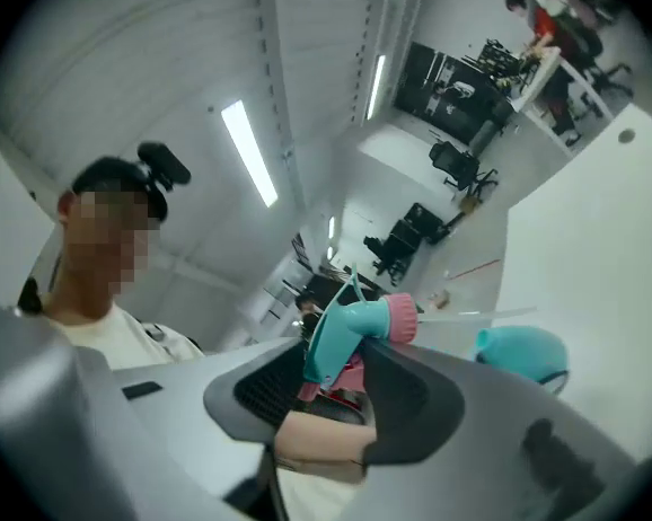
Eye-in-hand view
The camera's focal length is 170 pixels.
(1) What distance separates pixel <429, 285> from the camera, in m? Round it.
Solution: Around 2.72 m.
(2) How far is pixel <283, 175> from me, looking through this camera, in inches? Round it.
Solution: Around 105 in.
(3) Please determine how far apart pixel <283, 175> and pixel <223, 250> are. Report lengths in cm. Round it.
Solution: Around 158 cm.
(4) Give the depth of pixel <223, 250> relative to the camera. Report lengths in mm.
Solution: Around 2445 mm.
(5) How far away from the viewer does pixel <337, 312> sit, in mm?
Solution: Around 92 mm.
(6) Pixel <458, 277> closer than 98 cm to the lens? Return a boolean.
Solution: False
